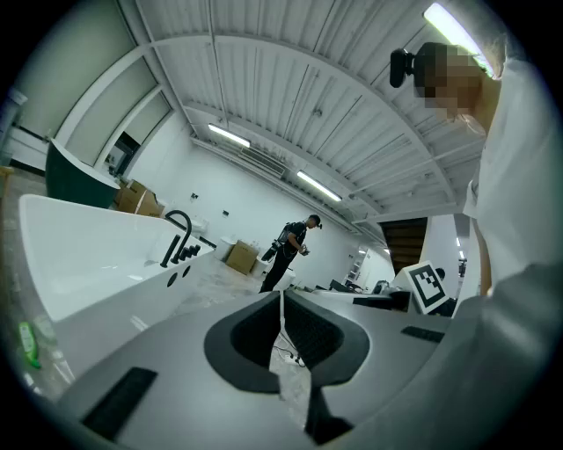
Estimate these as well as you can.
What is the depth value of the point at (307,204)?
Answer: 4.2 m
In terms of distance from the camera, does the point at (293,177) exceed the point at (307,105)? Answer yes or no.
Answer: yes
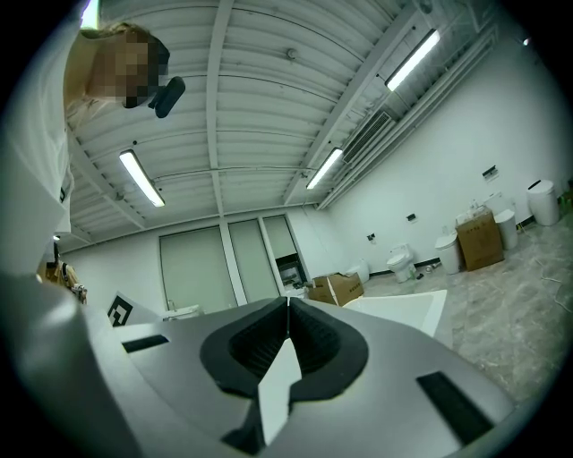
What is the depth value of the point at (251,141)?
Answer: 1.9 m
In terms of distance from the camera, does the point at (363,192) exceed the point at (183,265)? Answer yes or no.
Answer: yes
